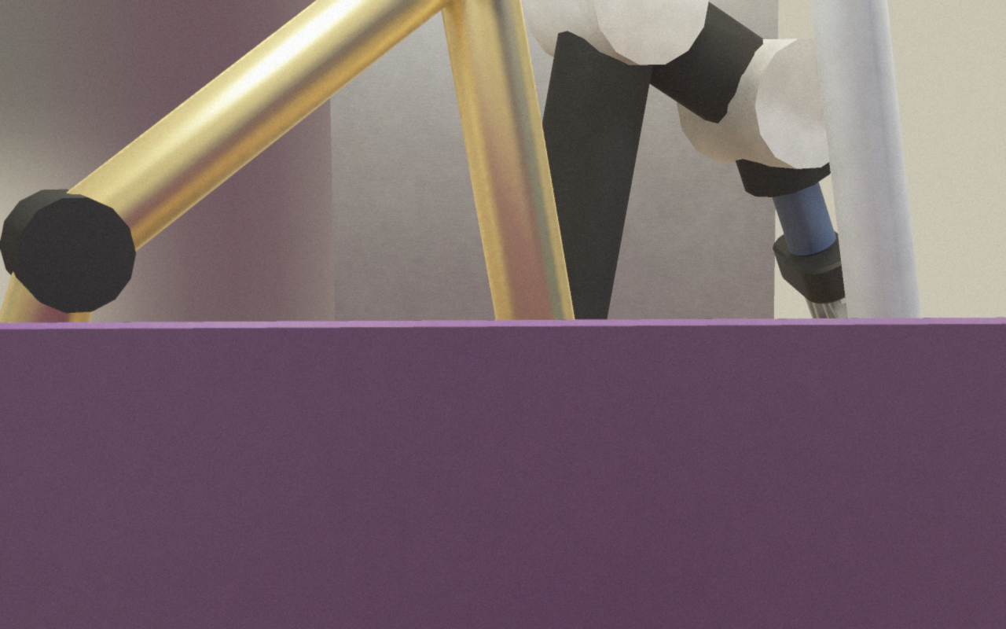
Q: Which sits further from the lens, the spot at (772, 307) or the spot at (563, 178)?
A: the spot at (772, 307)
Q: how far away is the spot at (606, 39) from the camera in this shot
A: 1.44 m
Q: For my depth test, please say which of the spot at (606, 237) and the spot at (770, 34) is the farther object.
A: the spot at (770, 34)
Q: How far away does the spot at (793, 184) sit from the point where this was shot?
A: 1.54 m
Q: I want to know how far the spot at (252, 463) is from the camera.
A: 0.85 m
